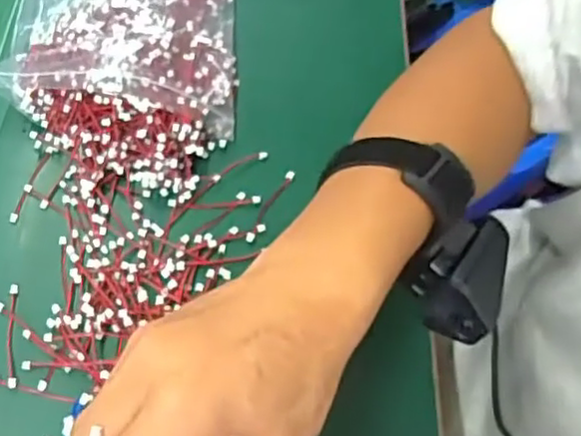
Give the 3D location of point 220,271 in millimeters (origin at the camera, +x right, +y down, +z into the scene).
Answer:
(-44, 31, 393)

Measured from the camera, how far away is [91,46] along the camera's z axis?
1.340 ft

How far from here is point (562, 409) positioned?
0.409 m

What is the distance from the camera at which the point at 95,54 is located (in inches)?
16.01

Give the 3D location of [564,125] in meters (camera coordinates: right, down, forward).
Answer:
(0.133, -0.050, 0.368)

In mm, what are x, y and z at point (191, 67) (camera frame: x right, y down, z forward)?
(-67, -100, 422)

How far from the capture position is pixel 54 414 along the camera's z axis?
0.344 meters

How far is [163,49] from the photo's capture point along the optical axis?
411 mm

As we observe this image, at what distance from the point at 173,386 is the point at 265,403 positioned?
0.034 meters

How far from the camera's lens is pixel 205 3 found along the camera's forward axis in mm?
477

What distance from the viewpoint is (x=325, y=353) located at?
0.893ft

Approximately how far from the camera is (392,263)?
0.296m

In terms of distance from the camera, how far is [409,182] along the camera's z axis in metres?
0.321

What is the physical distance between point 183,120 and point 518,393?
0.266 m
